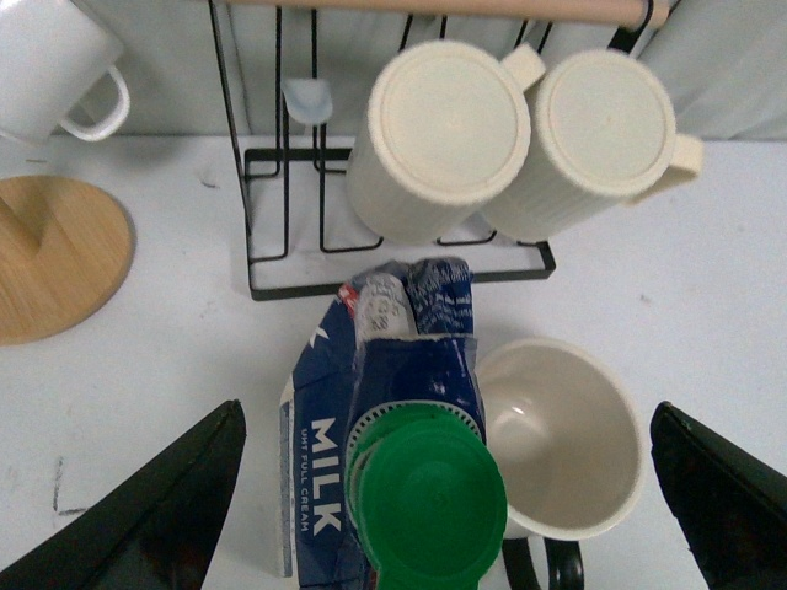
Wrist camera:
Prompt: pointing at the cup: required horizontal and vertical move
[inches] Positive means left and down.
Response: (-3.7, 5.6)

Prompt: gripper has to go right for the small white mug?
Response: no

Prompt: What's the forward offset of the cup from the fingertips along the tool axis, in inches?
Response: 5.4

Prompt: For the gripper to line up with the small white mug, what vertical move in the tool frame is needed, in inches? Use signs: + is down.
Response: -2.0

